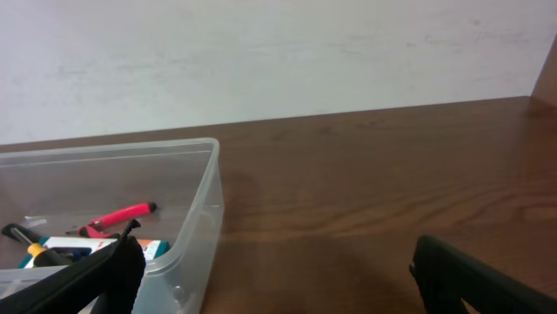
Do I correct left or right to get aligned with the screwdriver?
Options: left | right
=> left
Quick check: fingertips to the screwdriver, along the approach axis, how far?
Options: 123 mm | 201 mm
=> 123 mm
